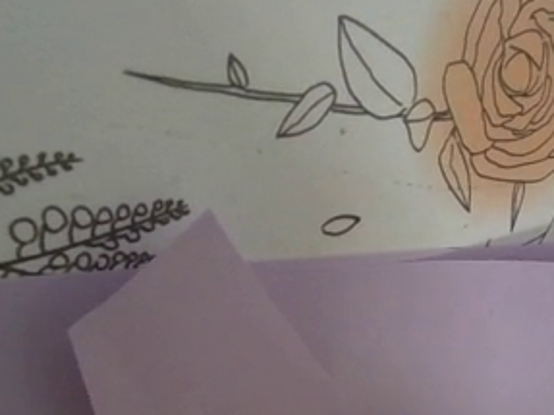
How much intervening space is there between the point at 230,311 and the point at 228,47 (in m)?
0.02

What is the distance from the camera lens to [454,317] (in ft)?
0.28

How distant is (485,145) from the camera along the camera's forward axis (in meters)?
0.08

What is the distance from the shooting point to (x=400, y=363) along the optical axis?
8.4 cm

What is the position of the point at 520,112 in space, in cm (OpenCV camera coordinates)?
(2.6, -1.0, 8.2)

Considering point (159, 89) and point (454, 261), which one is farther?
point (454, 261)

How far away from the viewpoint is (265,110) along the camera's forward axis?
0.208ft

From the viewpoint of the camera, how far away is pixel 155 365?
0.216ft

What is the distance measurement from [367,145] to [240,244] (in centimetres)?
1.5

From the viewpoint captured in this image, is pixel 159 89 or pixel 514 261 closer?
pixel 159 89

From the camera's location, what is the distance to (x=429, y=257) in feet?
0.27

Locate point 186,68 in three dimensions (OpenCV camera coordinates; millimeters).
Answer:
(-7, -10, 58)

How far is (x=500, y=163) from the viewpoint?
8.3 centimetres

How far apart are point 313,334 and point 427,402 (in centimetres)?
2.3

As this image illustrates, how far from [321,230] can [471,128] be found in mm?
20

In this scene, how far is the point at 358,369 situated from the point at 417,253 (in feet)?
0.05

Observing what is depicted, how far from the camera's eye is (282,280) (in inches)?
2.79

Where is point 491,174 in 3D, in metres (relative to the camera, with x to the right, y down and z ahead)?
(0.023, -0.003, 0.082)

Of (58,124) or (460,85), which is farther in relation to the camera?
(460,85)

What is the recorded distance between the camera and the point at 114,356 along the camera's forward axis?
0.06 m
